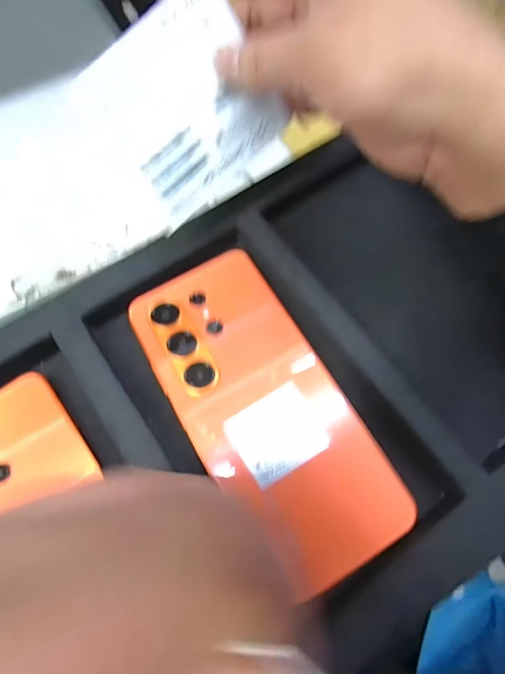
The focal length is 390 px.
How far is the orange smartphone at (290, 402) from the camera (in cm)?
19.6
